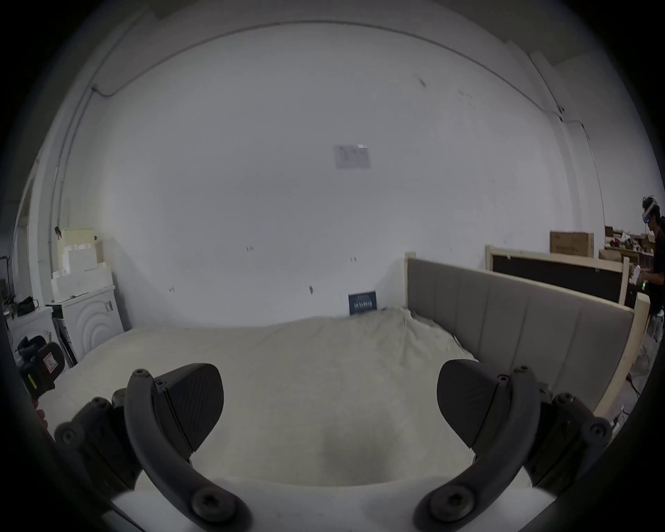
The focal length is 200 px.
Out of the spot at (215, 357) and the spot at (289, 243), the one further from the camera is the spot at (289, 243).
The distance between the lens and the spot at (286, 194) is 108.3 centimeters.
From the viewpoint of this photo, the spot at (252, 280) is 111.6 centimeters away.
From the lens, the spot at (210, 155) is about 98.3 centimeters away.
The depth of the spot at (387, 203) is 116.0 centimeters.
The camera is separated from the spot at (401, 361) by 62.2 centimeters.
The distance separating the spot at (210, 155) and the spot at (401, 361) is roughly 152.6 centimeters.
